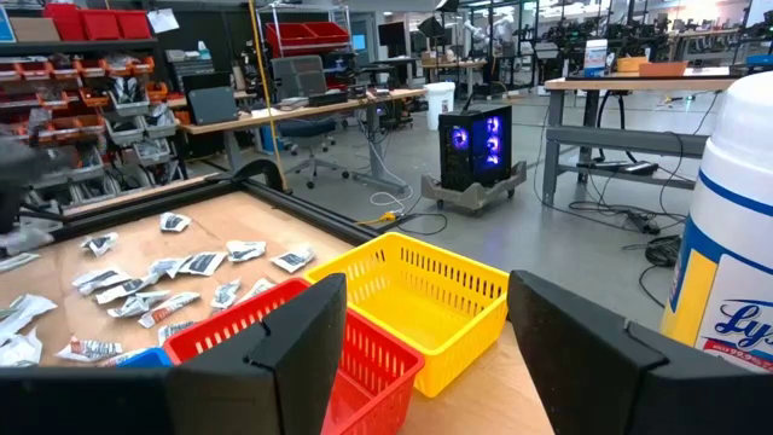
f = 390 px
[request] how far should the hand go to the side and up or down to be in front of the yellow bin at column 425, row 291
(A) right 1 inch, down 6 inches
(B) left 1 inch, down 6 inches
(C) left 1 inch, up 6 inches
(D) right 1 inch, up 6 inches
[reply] (A)
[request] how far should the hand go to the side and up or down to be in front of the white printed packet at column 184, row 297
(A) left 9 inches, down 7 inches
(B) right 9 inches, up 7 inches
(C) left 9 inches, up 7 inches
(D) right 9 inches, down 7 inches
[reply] (A)
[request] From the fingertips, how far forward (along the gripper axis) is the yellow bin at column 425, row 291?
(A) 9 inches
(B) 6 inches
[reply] (A)
